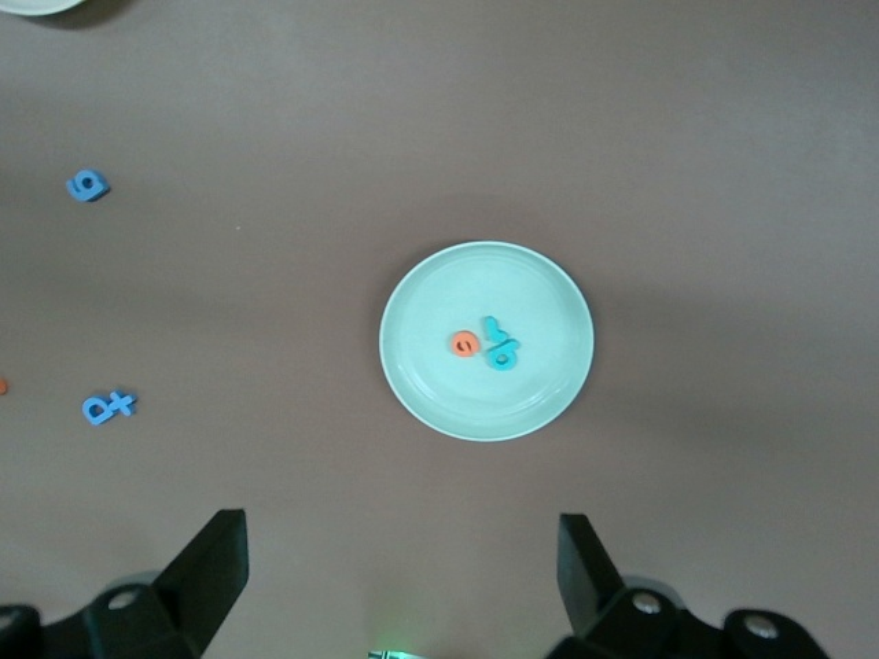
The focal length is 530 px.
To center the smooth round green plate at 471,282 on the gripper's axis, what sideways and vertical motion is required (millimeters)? 41 mm to the right; 67 mm up
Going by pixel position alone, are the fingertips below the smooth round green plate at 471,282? yes
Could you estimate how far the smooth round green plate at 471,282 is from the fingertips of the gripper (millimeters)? 352 mm
